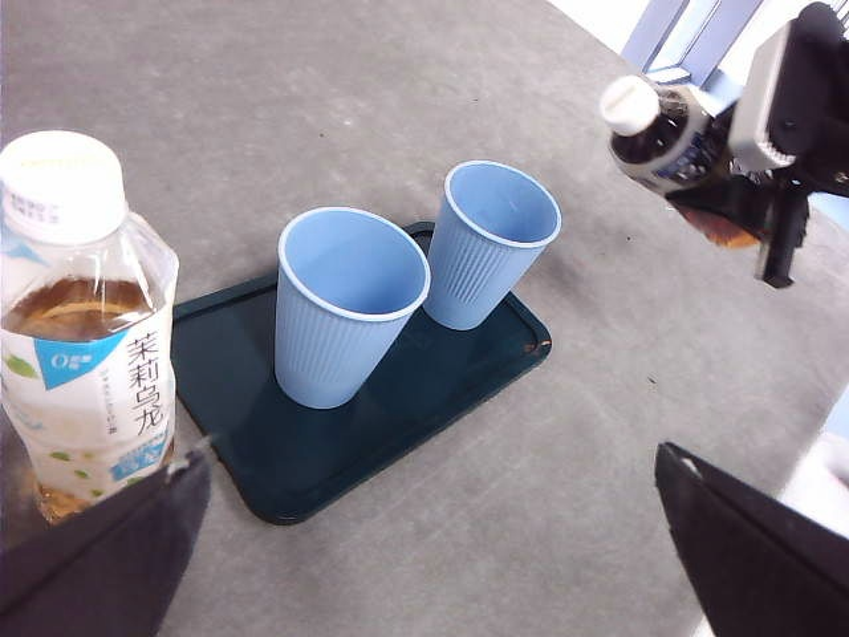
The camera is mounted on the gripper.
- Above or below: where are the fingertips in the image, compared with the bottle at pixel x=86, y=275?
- below
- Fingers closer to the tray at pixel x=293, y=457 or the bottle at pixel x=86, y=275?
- the bottle
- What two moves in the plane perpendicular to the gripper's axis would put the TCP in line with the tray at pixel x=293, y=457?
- left by 83 mm, down by 128 mm
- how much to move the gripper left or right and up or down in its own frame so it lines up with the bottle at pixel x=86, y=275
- left by 104 mm, up by 20 mm
